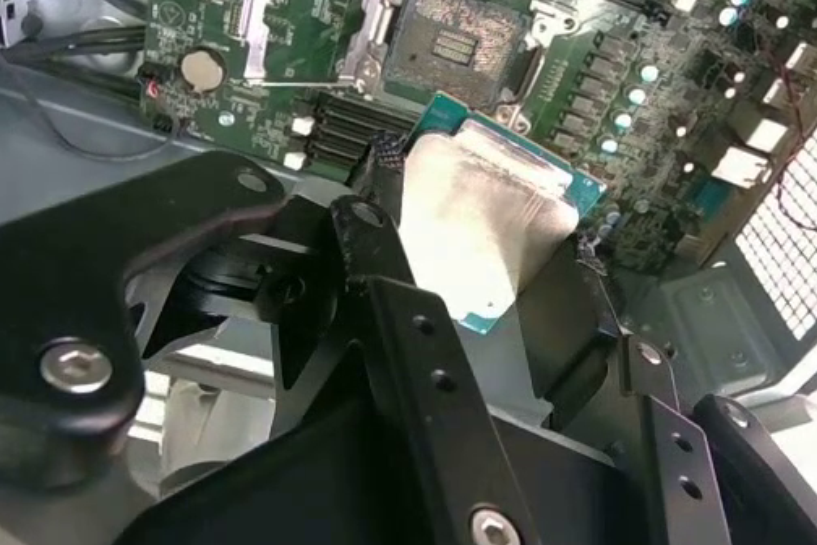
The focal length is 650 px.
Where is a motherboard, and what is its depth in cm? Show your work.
Pixel: (613, 12)
Edge pixels: (143, 72), (814, 72)
Size in pixels = 814 − 143 = 671 px
True size ≈ 31.8 cm
Distance = focal length × true size / size in pixels = 650 × 31.8 / 671 = 30.8 cm
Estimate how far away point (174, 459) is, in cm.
41.9
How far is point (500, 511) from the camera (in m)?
0.064
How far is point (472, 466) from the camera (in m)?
0.067
